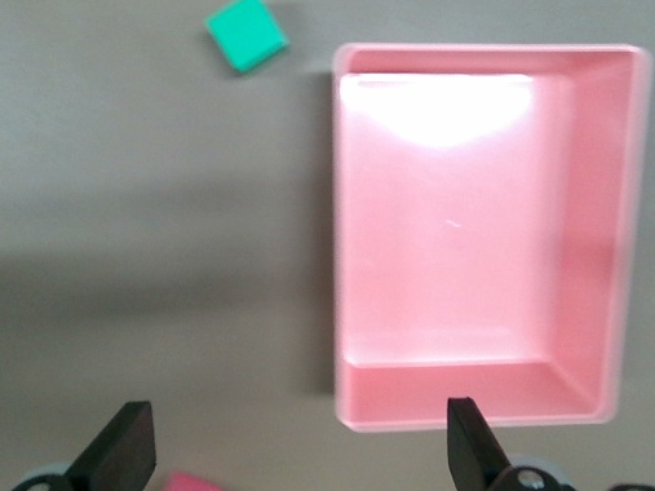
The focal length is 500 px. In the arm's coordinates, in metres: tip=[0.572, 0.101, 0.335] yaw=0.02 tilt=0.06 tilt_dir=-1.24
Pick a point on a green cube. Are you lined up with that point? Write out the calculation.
Green cube: pixel (243, 27)
Where the gripper would land: (313, 226)
Gap right in the image ≈ -0.055 m
Gap up in the image ≈ 0.178 m
Image right, in the arm's axes = (cos(yaw), sin(yaw)) = (cos(0.02), sin(0.02)) = (1.000, 0.020)
Image up, in the arm's axes = (-sin(yaw), cos(yaw)) = (-0.020, 1.000)
Move = gap right · image right + gap up · image up = -0.055 · (1.000, 0.020) + 0.178 · (-0.020, 1.000) = (-0.059, 0.177) m
Target = tip + move = (0.572, 0.101) + (-0.059, 0.177) = (0.513, 0.278) m
Length of the move = √((-0.059)² + 0.177²) = 0.187 m
Lined up (within 0.02 m)? 0.187 ≥ 0.02, so no
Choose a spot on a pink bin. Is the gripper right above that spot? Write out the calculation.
Pink bin: pixel (487, 171)
Where the gripper would land: (313, 226)
Gap right in the image ≈ 0.174 m
Gap up in the image ≈ 0.053 m
Image right, in the arm's axes = (cos(yaw), sin(yaw)) = (cos(0.02), sin(0.02)) = (1.000, 0.020)
Image up, in the arm's axes = (-sin(yaw), cos(yaw)) = (-0.020, 1.000)
Move = gap right · image right + gap up · image up = 0.174 · (1.000, 0.020) + 0.053 · (-0.020, 1.000) = (0.173, 0.056) m
Target = tip + move = (0.572, 0.101) + (0.173, 0.056) = (0.745, 0.157) m
Length of the move = √(0.173² + 0.056²) = 0.182 m
Lined up (within 0.02 m)? 0.182 ≥ 0.02, so no
